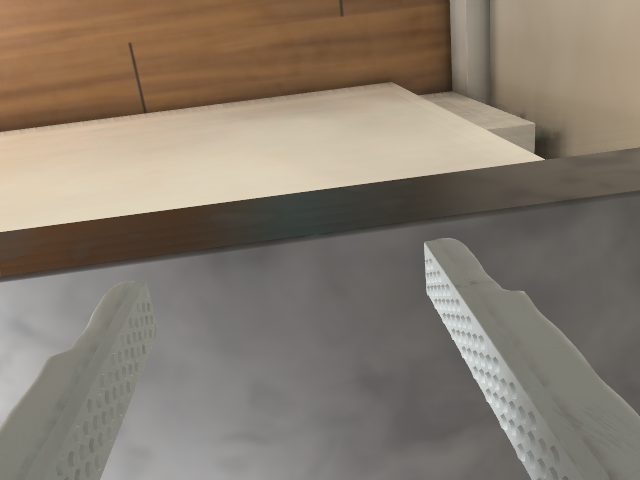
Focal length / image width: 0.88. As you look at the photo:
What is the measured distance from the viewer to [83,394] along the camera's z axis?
0.368 feet

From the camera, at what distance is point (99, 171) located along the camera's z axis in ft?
1.958

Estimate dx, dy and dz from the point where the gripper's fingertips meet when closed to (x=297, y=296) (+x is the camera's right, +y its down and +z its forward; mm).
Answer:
(0, 8, 48)

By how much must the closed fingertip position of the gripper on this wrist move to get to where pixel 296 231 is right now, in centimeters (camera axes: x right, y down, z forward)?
(0.0, -1.7, 4.5)

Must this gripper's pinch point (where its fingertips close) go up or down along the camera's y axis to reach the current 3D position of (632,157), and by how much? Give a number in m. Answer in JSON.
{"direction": "up", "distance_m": 0.050}

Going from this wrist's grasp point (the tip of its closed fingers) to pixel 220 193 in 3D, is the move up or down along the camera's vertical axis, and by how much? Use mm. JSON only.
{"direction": "up", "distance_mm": 51}

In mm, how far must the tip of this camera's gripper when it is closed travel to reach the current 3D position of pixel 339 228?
49

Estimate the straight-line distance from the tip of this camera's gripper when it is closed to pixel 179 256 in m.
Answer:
0.058

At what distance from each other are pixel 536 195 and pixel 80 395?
6.94 inches

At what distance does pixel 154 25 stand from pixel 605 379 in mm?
935

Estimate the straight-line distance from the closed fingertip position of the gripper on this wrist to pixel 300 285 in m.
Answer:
0.046

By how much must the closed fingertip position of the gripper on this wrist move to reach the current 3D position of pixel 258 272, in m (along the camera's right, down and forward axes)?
(-0.014, -0.001, 0.043)

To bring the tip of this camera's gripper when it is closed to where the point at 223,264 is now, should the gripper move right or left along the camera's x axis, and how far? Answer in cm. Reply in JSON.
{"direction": "left", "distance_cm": 2.7}

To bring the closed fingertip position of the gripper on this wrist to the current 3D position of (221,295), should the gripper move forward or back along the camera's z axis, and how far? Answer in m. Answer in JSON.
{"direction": "forward", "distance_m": 0.045}

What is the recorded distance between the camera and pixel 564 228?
21.3 cm

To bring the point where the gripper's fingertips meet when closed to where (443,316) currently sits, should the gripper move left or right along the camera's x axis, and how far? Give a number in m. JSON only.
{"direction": "right", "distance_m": 0.042}

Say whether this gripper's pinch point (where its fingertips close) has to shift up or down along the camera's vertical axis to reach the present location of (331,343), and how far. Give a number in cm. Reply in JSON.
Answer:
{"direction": "down", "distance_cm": 2.7}

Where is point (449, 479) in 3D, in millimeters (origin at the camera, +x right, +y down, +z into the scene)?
(58, 107, 253)

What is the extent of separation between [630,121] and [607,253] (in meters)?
0.435

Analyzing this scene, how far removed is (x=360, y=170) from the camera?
1.569 feet
